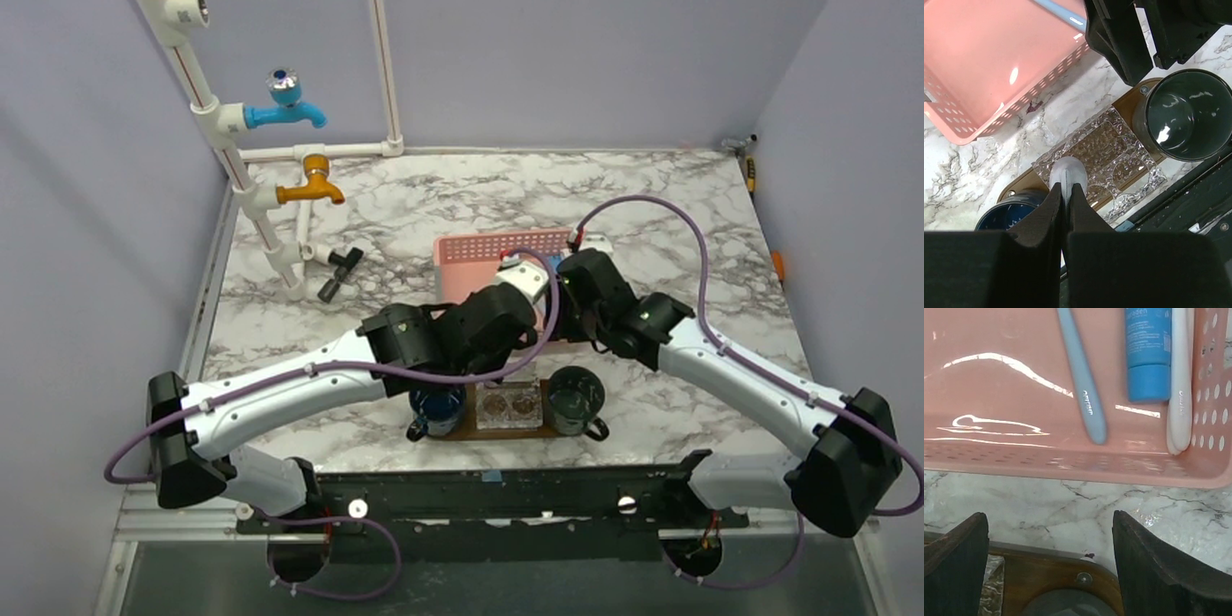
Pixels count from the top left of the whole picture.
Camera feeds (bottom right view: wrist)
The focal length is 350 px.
how far do the fingers have to go forward to get to the tray at column 1039, row 569
[cm]
=> around 3.1cm
For the tray at column 1039, row 569, what's the left/right correction for the gripper in cm?
=> left by 1.2cm
